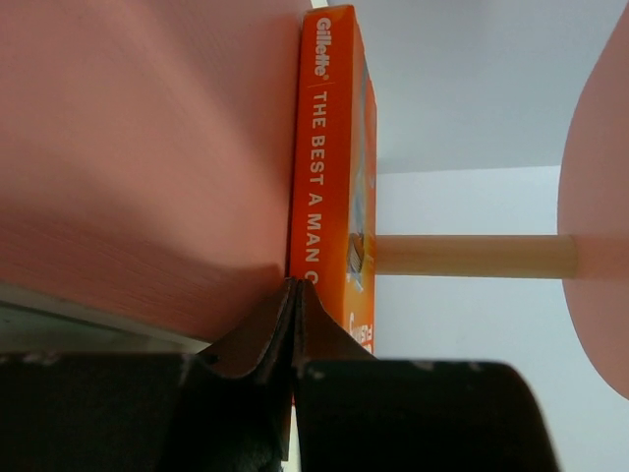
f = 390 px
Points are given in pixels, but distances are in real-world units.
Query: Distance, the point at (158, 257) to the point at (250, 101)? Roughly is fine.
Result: Approx. 67 mm.
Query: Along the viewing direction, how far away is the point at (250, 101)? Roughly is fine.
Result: Approx. 128 mm.
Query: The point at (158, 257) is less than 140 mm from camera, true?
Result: Yes.
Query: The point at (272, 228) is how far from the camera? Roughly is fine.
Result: Approx. 145 mm.
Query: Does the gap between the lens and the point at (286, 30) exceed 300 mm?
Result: No.
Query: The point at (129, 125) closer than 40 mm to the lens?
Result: No.
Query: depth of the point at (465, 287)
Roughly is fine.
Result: Approx. 636 mm.
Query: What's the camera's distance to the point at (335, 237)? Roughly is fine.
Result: Approx. 157 mm.
